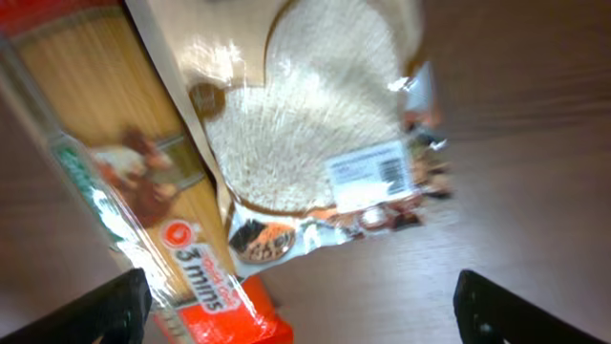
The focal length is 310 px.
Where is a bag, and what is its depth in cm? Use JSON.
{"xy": [83, 91], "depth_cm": 16.9}
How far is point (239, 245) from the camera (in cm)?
21.1
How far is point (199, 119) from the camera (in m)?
0.189
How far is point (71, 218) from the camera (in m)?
0.229
